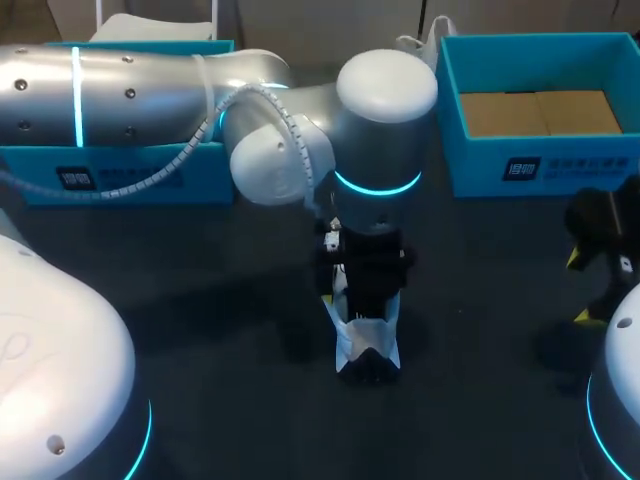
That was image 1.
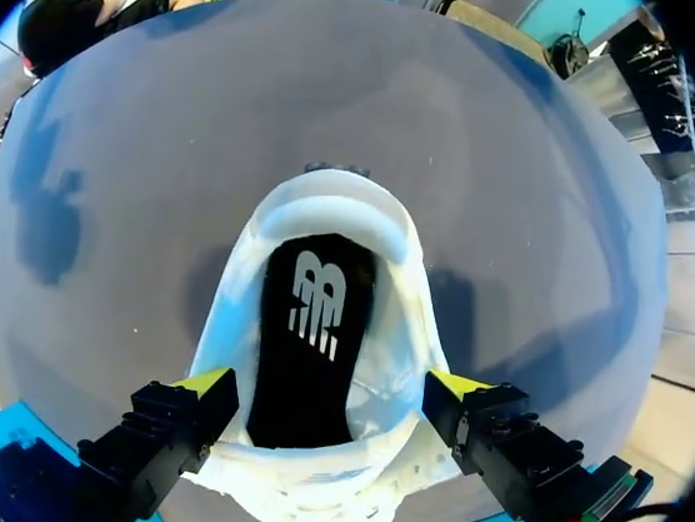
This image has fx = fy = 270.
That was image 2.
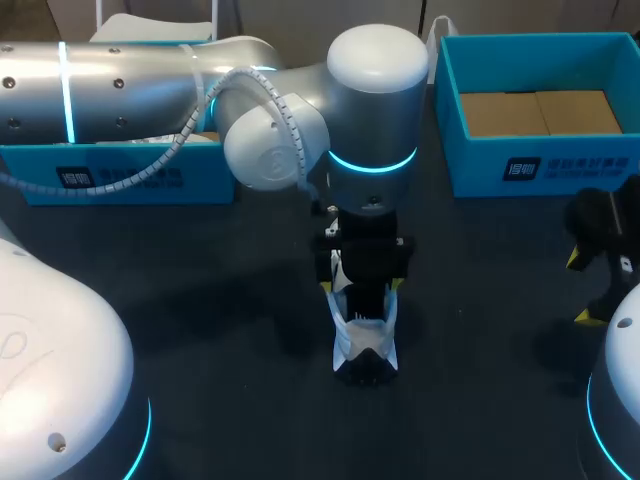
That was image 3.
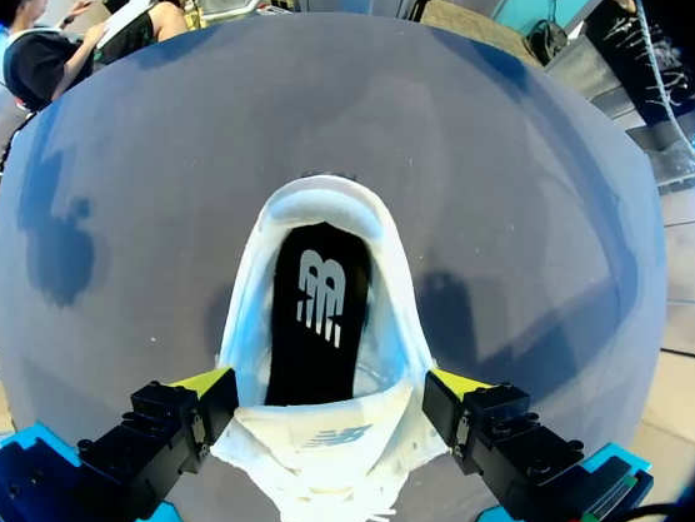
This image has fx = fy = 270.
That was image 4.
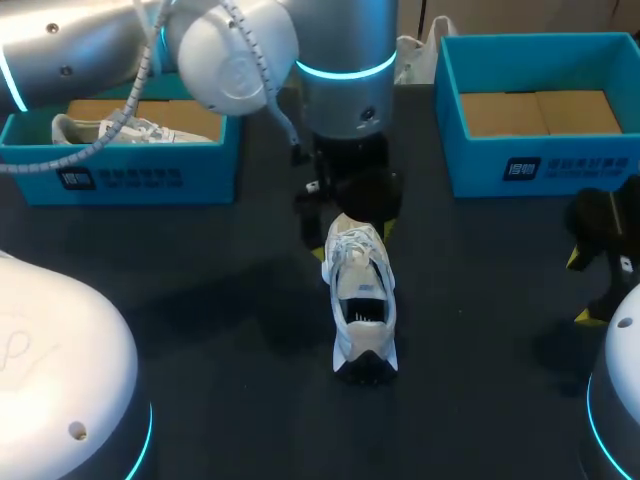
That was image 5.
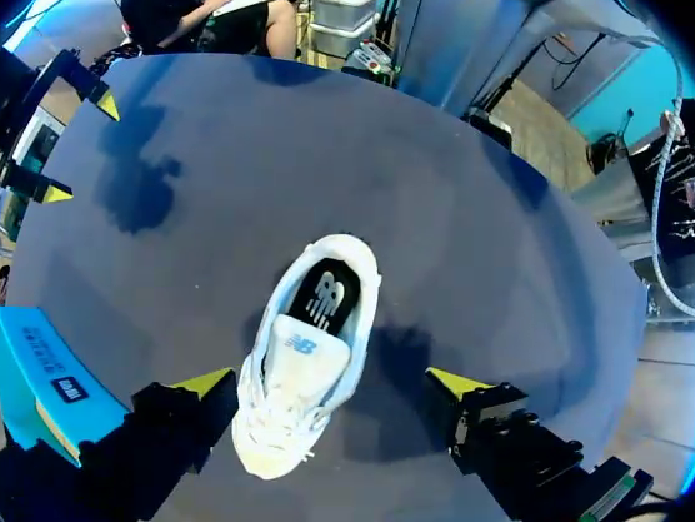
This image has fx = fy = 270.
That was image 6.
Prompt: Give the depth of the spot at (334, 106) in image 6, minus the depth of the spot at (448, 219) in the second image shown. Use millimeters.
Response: 158 millimetres

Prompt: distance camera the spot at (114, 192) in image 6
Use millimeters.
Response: ~308 millimetres

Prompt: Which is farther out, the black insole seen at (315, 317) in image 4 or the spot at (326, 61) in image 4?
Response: the spot at (326, 61) in image 4

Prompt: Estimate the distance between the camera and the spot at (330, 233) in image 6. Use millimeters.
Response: ~318 millimetres

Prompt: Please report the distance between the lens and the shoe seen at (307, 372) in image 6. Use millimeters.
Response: ~203 millimetres

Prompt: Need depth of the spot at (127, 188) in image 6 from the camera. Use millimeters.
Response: ~311 millimetres

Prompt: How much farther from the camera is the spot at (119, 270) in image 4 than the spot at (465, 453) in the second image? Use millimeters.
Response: 129 millimetres

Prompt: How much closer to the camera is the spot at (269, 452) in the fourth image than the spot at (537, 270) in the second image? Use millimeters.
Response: 107 millimetres

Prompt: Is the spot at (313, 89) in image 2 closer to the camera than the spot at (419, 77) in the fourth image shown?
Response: yes

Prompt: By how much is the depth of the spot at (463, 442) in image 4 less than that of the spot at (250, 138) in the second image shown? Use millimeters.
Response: 117 millimetres

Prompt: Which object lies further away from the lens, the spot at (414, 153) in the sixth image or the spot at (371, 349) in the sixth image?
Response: the spot at (414, 153) in the sixth image

